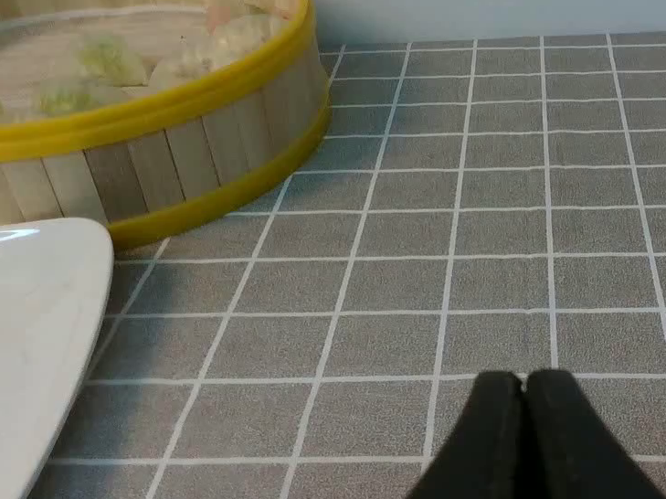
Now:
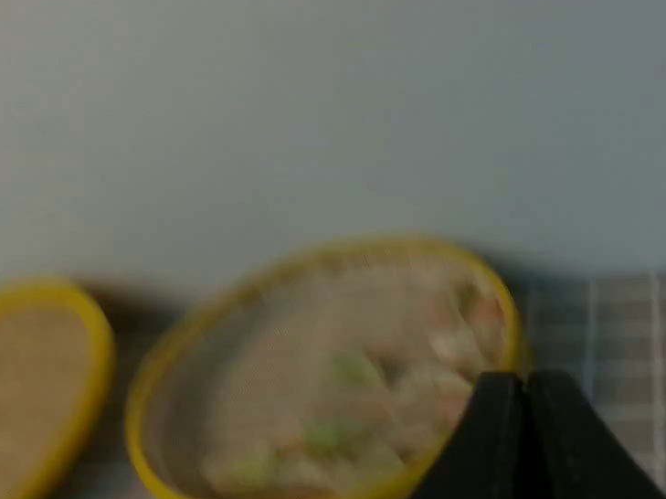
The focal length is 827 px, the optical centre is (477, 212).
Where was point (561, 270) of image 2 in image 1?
[378, 35]
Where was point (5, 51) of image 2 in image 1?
out of view
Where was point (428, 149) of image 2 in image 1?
out of view
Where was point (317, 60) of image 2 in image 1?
out of view
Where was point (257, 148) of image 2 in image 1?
out of view
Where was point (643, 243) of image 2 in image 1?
[467, 5]
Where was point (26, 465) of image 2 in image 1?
out of view
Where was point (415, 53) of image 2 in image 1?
out of view
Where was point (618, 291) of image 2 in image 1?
[436, 50]
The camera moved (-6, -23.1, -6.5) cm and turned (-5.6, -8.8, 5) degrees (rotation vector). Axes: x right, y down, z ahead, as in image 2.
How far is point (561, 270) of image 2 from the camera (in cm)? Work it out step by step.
In image 1: (378, 35)
Lens distortion: small
Corrected for the turn = (378, 35) rotated by (5.6, 8.8, -5) degrees = (486, -46)
Parallax in y = -46 - 270 = -316 px
Pixels from centre = -46 - 212 = -258 px
Depth = (focal length × move down - pixels from centre × move ahead) / parallax = (827 × (-23.1) - (-258) × (-6.5)) / (-316) = (-19103.7 - 1677) / (-316) = -20780.7 / (-316) = 65.8 cm
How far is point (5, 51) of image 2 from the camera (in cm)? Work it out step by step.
In image 1: out of view, so can't triangulate
Estimated depth ≈ 55.0 cm
